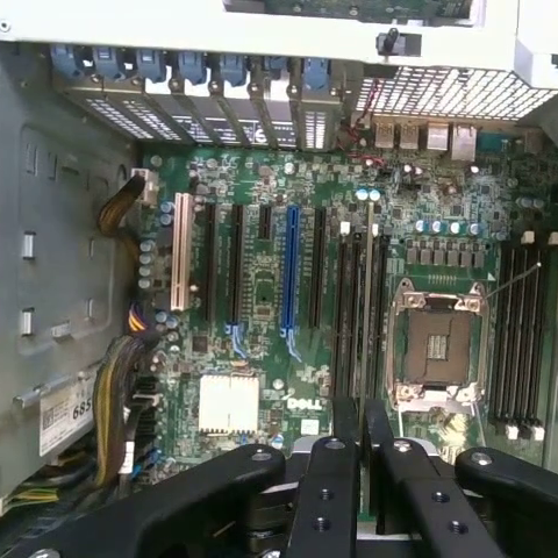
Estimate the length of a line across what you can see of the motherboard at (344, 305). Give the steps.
Actual span ≈ 27.0 cm
Edge pixels: (134, 314), (495, 300)
Span in the image = √((495 − 134)² + (314 − 300)²) = 361 px
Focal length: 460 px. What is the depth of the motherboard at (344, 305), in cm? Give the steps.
Distance from the camera = focal length × actual span / span in the image = 460 × 27.0 / 361 = 34.4 cm
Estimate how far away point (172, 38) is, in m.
0.192
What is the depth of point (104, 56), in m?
0.219
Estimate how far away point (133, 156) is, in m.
0.344
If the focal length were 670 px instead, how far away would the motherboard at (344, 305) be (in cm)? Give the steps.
Distance from the camera = focal length × actual span / span in the image = 670 × 27.0 / 361 = 50.1 cm
